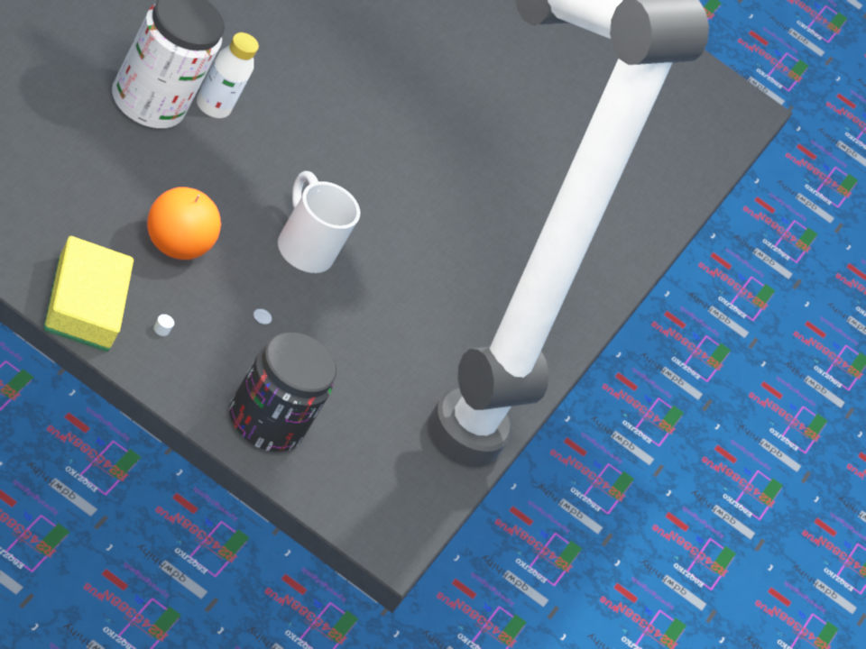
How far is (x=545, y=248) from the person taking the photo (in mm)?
3516

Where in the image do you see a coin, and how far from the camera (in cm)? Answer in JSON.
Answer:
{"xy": [262, 316], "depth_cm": 370.4}

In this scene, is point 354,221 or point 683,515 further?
point 683,515

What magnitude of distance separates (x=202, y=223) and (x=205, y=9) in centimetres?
26.5

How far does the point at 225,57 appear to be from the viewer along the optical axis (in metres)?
3.834

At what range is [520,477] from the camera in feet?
16.474

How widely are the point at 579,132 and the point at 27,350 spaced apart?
103.4 centimetres

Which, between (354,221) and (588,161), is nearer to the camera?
(588,161)

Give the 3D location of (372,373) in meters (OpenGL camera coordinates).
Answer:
(-0.067, -0.054, -3.719)

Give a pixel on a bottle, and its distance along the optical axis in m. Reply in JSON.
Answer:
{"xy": [227, 77], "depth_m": 3.840}

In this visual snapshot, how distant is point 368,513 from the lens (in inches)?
141.04

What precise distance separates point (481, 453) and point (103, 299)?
0.442 m

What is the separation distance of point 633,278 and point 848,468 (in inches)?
55.95

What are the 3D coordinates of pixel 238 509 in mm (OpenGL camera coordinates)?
(-272, -259, -4756)

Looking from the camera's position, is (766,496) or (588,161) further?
(766,496)

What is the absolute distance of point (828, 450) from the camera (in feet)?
17.504

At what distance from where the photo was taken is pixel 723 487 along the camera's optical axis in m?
5.184

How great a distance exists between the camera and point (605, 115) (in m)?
3.412

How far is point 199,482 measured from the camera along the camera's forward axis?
15.616 feet
